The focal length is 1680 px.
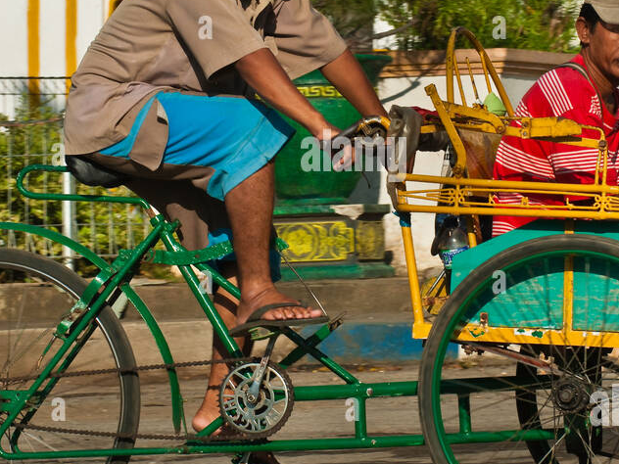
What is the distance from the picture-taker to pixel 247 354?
189 inches

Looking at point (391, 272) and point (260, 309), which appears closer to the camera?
point (260, 309)

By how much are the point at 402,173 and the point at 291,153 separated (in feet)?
18.3

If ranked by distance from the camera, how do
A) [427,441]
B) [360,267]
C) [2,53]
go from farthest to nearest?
[2,53], [360,267], [427,441]

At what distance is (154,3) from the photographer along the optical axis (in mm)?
4799

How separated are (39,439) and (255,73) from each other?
128 cm

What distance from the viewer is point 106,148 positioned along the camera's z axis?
478 cm

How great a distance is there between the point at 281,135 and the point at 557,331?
95cm

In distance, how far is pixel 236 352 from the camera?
15.8ft

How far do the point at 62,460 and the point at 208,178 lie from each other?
92cm

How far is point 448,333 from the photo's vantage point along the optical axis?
4556 mm

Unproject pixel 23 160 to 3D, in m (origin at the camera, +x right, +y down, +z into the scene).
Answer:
(-1.78, -0.45, 10.47)

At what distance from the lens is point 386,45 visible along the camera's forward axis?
12139mm

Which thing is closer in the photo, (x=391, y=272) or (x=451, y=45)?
(x=451, y=45)

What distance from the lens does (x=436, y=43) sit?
37.8 ft

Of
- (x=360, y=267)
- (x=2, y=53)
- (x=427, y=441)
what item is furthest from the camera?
(x=2, y=53)

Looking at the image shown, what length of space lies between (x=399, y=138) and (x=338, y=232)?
576 cm

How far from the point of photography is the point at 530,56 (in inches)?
434

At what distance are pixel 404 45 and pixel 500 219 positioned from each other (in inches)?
270

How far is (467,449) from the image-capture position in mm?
4701

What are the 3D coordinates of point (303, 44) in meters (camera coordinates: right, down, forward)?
(-0.02, -0.56, 5.04)

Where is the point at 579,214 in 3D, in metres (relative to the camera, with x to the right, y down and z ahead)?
(0.72, -0.05, 4.48)

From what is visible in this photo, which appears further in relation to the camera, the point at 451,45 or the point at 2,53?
the point at 2,53
